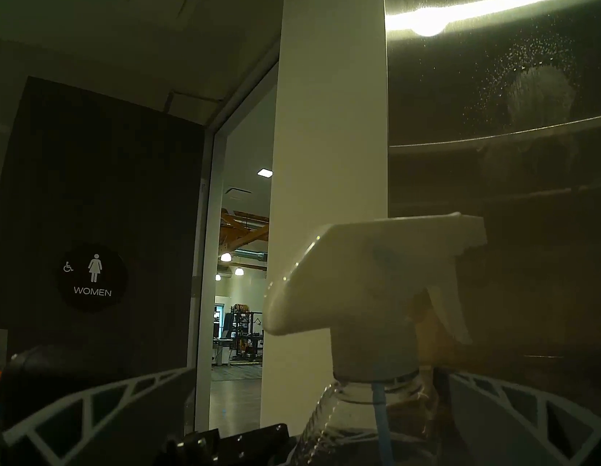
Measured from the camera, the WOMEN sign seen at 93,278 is 1.52m away.
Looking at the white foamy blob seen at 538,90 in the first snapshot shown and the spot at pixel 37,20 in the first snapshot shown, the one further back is the spot at pixel 37,20 in the first snapshot shown.
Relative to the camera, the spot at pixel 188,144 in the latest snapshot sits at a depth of 1.92m.
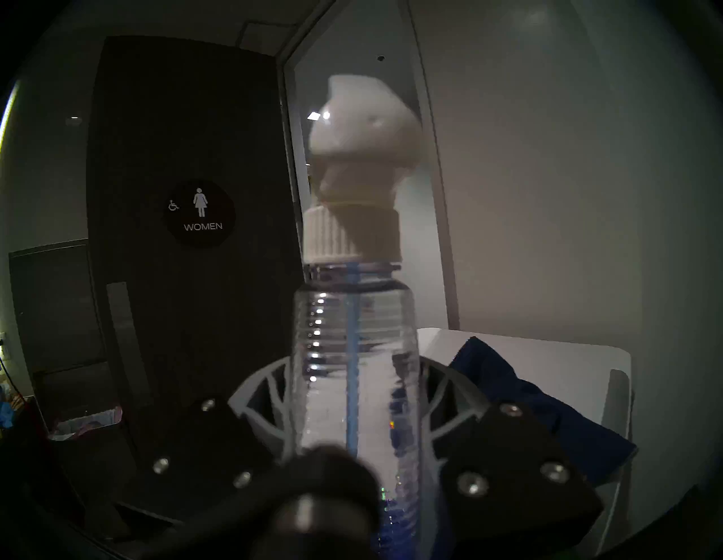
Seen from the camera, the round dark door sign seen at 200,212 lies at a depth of 1.12m.
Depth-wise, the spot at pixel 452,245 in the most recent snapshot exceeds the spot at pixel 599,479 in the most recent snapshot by 0.58m.
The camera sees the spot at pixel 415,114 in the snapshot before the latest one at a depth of 0.26m.
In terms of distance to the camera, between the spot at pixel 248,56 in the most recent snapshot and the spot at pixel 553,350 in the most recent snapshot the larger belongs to the spot at pixel 248,56 in the most recent snapshot.
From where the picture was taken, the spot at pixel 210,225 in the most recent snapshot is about 1.15m away.
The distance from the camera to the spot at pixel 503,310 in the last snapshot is 0.66m.
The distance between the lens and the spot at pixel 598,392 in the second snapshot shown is 0.31m.
